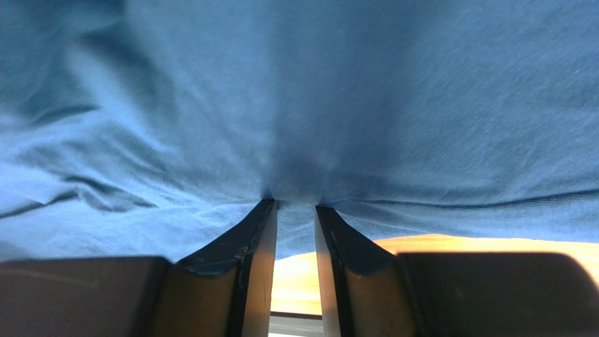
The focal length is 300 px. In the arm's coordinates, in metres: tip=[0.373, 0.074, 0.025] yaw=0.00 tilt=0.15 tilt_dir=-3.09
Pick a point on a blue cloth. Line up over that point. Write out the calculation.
Blue cloth: pixel (400, 111)
Where the gripper would land: (294, 202)
Error right in the picture: about 0.037 m
Error up in the picture: about 0.059 m
Picture right, in the arm's axes = (cos(yaw), sin(yaw)) = (cos(0.00), sin(0.00)) = (1.000, 0.000)
Picture up, in the arm's axes = (-sin(yaw), cos(yaw)) = (0.000, 1.000)
Move = error right * picture right + error up * picture up = 0.037 * (1.000, 0.000) + 0.059 * (0.000, 1.000) = (0.037, 0.059) m
New position = tip + move = (0.373, 0.074) + (0.037, 0.059) = (0.410, 0.133) m
Distance to move = sqrt(0.037^2 + 0.059^2) = 0.070 m
Lined up to begin with (within 0.02 m)? 0.070 >= 0.02, so no
